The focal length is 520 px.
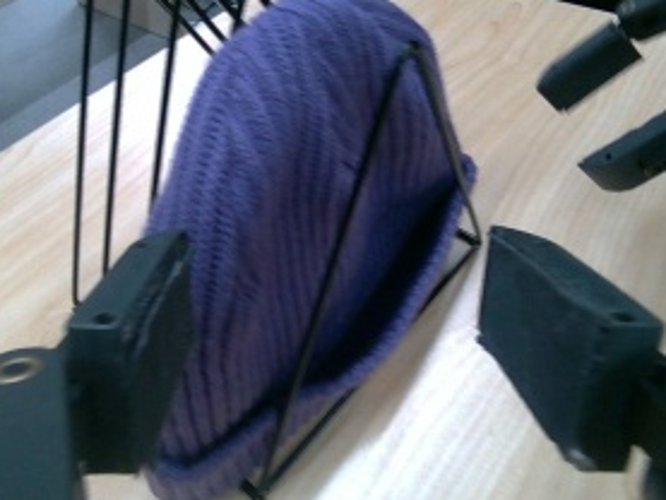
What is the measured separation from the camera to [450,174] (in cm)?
27.3

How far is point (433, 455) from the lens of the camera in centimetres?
24.9

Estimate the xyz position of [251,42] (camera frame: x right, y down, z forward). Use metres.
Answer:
(-0.022, -0.057, 0.140)

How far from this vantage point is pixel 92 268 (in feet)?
1.049

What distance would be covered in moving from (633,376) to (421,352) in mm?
214

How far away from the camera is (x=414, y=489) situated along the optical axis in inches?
9.45

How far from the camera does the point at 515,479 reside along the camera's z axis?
0.242 metres

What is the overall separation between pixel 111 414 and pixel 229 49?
4.14 inches

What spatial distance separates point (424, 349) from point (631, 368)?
8.47 inches

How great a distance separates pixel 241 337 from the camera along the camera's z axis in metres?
0.158

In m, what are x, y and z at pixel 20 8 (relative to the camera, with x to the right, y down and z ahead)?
(-1.125, -0.872, 1.750)

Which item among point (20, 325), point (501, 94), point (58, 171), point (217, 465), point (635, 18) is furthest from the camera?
point (501, 94)

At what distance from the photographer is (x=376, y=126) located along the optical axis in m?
0.148

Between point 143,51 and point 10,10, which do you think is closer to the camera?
point 143,51

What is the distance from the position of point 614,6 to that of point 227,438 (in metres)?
1.348

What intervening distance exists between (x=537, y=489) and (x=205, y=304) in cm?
18.2

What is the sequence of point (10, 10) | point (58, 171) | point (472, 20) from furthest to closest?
point (10, 10), point (472, 20), point (58, 171)

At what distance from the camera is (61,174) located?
0.377 meters

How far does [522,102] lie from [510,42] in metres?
0.084

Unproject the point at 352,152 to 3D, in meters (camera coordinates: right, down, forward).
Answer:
(0.006, -0.031, 0.168)

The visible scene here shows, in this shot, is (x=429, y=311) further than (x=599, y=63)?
Yes

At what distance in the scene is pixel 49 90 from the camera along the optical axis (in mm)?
1428

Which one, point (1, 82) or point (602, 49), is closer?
point (602, 49)
